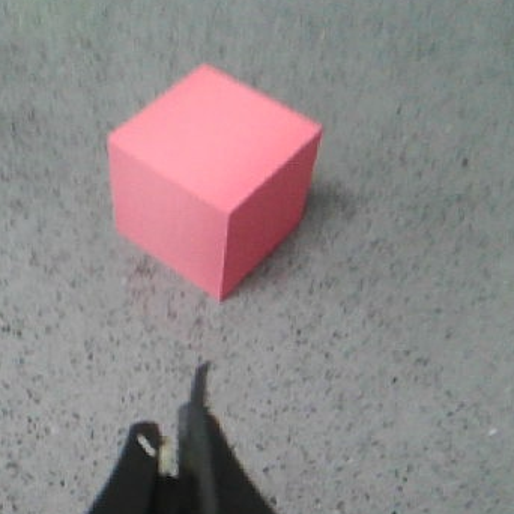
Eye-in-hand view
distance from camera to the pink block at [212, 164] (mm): 275
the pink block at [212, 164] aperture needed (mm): 85
